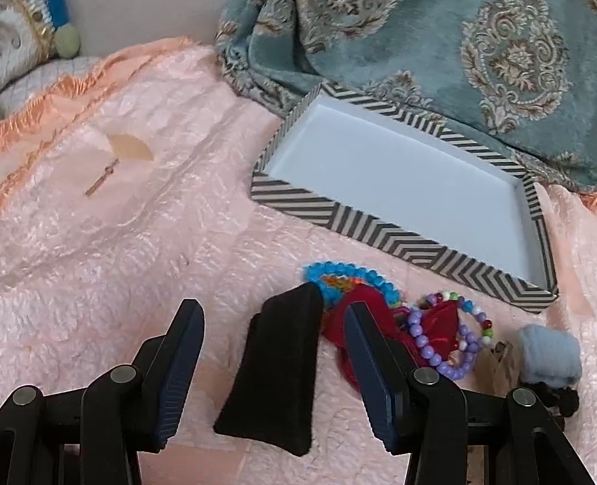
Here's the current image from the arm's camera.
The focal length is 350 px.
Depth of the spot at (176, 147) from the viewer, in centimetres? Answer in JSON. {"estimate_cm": 35.8}
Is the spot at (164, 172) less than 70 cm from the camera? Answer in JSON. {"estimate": true}
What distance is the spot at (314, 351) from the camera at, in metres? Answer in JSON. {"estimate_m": 0.205}
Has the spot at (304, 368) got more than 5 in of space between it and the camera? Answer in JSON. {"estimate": true}
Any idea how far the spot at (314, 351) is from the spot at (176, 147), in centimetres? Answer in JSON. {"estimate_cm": 27.3}
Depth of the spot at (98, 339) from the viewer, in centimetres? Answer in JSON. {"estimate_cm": 19.7}
